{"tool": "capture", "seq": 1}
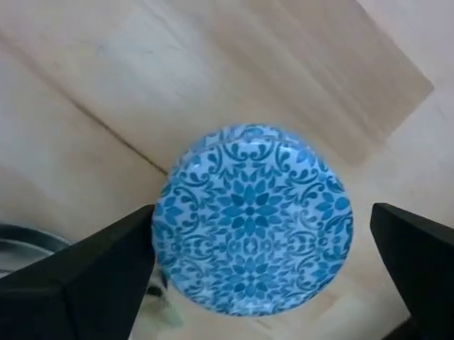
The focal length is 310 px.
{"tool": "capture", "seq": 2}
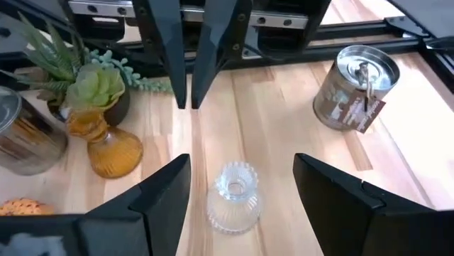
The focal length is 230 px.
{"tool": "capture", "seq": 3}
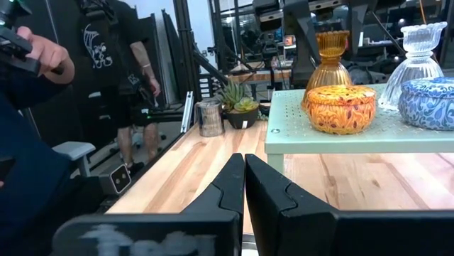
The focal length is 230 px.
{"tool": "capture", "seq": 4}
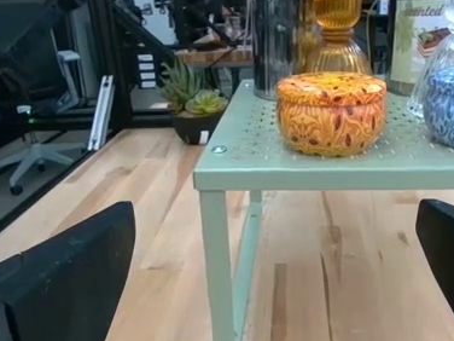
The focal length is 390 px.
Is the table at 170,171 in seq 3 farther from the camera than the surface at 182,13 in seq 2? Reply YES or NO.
YES

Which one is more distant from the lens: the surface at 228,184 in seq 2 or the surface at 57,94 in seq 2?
The surface at 57,94 in seq 2

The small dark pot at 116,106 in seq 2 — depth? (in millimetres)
Approximately 301 millimetres

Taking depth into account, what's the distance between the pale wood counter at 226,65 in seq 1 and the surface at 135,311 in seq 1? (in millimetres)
Approximately 85 millimetres

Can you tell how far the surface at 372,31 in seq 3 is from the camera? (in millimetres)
Approximately 2955 millimetres

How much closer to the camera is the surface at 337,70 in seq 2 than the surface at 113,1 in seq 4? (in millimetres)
409 millimetres

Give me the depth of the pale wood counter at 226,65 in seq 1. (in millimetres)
Approximately 111 millimetres

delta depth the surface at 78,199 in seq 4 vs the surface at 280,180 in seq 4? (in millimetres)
Approximately 319 millimetres

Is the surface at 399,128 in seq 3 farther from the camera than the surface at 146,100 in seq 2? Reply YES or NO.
NO

